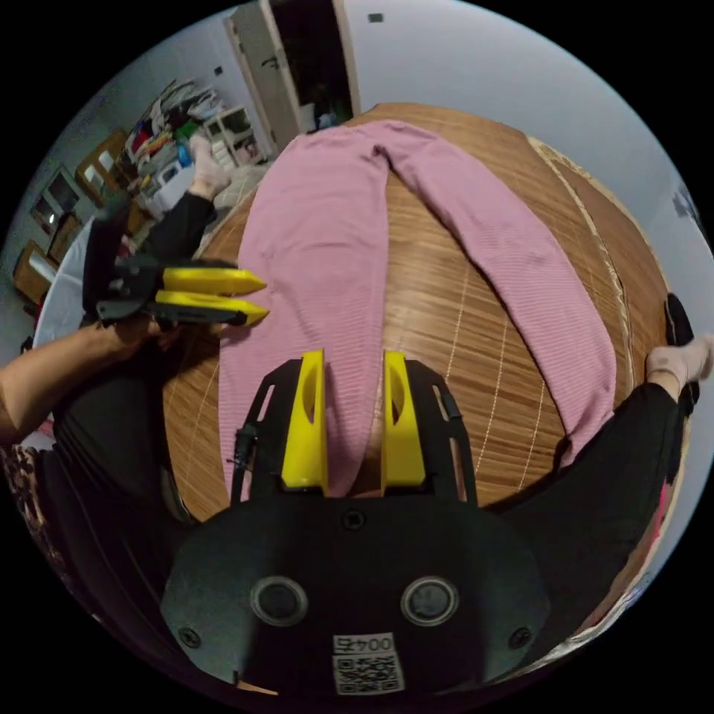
Camera distance of the spot at pixel column 447, row 341, in cm?
21.4

How far does the spot at pixel column 216, row 232 lie from the point of view of this shot, in cm?
31.2

Estimate the camera's range to the spot at pixel column 383, row 296. Report lengths in cm.
23.1

